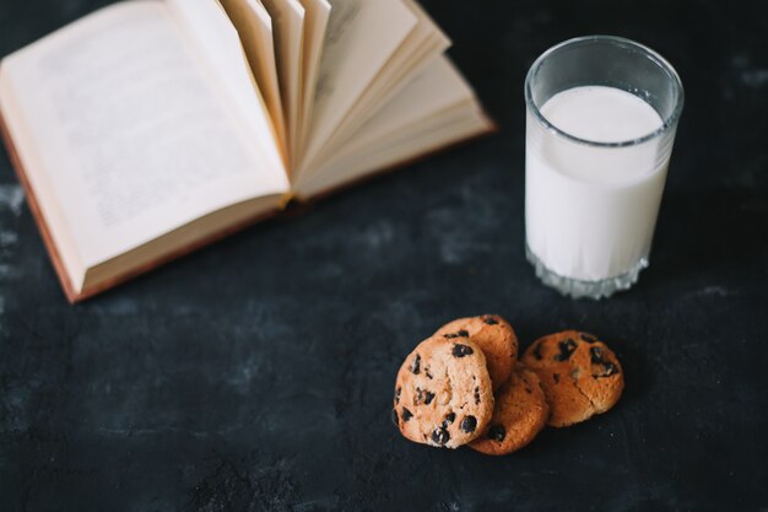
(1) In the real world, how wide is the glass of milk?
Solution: roughly 0.067 meters
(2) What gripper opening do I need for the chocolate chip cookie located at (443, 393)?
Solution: roughly 0.052 meters
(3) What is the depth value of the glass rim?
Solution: roughly 0.742 meters
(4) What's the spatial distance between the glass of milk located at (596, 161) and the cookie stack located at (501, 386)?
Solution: roughly 0.115 meters
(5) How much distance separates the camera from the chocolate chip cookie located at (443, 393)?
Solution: roughly 0.717 meters
